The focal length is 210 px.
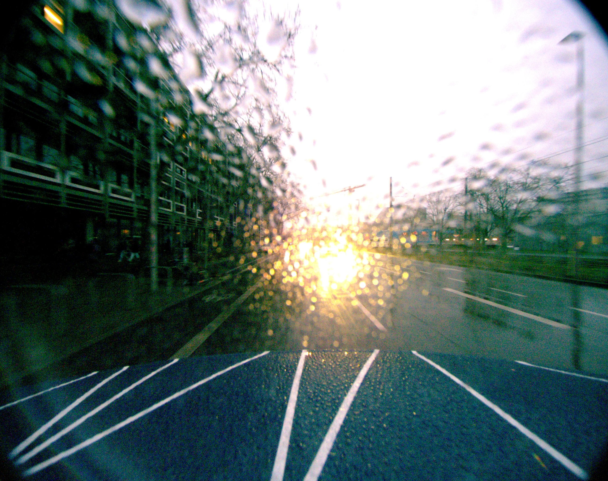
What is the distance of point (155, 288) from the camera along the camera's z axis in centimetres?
698

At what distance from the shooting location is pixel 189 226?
26462 mm

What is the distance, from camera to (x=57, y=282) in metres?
8.47

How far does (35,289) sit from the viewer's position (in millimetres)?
7367

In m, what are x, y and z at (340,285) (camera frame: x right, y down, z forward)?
(1.36, 1.65, 8.21)

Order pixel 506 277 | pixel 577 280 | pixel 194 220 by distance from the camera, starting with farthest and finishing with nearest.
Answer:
1. pixel 194 220
2. pixel 506 277
3. pixel 577 280

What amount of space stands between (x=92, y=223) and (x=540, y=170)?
79991 mm

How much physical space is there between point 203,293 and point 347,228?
39.2 metres

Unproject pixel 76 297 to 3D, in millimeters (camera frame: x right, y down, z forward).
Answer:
(-6916, 1652, 6450)

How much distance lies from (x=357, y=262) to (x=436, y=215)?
52395mm

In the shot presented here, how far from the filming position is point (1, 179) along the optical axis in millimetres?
9151

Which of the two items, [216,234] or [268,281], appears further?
[216,234]

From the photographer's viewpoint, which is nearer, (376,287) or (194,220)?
(376,287)

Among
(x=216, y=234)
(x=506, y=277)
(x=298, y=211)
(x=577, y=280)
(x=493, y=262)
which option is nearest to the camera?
(x=577, y=280)

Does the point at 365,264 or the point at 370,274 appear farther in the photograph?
the point at 365,264

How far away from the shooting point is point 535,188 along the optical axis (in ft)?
155

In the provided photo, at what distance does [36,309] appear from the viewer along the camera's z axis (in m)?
5.35

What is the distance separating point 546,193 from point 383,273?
2490 inches

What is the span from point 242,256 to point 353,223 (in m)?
27.6

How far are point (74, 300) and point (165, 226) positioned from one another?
19480 mm

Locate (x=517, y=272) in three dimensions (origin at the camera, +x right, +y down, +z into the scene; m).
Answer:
(9.76, 1.33, 9.80)

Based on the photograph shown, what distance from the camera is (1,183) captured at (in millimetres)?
9153

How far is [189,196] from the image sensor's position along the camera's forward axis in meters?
27.9
